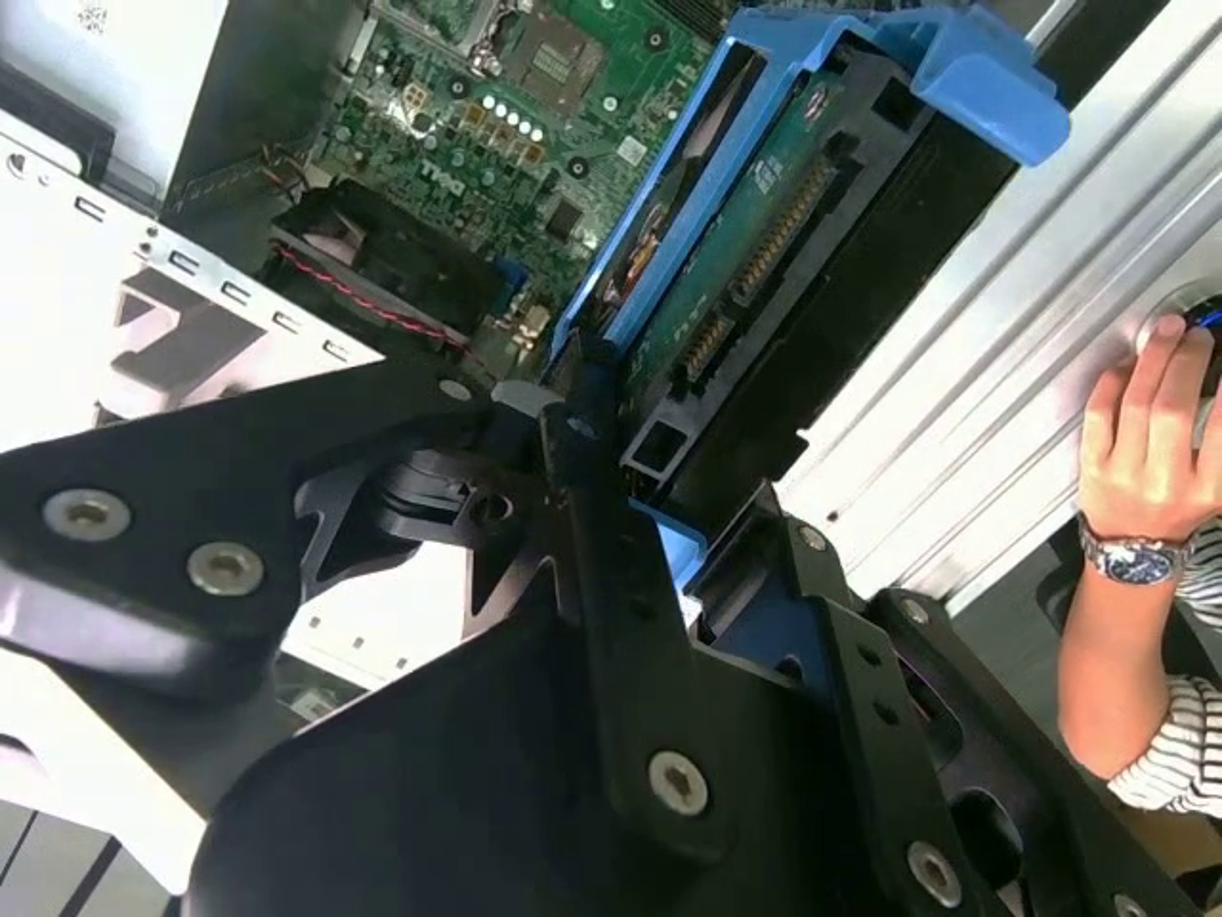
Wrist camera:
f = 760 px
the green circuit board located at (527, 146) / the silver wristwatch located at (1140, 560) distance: 47 cm
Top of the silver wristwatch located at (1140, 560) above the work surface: 5 cm
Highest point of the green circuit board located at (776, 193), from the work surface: 34 cm
